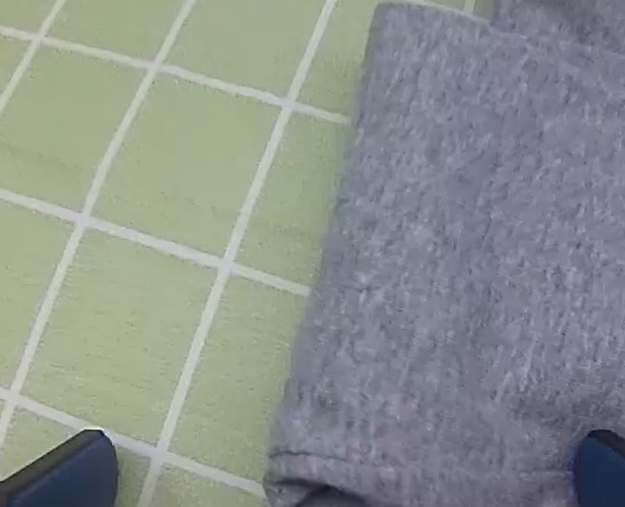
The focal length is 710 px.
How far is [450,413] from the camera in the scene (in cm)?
13.6

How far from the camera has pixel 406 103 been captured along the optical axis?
0.16 meters

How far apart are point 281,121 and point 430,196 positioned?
0.169 ft

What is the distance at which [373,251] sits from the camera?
145mm

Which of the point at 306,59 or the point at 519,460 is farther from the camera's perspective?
the point at 306,59

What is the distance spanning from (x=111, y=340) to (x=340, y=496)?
6.6 cm

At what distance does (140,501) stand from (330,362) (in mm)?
56

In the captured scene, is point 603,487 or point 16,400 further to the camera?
point 16,400

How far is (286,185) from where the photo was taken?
176 millimetres

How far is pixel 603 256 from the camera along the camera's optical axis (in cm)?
14.8

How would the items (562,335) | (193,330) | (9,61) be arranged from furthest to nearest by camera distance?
1. (9,61)
2. (193,330)
3. (562,335)

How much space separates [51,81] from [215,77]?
0.05 metres

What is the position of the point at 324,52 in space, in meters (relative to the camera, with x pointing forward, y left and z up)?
(0.190, -0.003, 0.055)

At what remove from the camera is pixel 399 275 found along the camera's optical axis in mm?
144

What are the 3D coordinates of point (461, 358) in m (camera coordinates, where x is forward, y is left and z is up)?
(0.140, -0.030, -0.021)

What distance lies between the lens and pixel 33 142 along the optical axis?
6.97 inches

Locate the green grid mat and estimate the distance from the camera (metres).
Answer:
(16, 150), 0.176 metres

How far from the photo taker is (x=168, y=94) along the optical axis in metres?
0.18
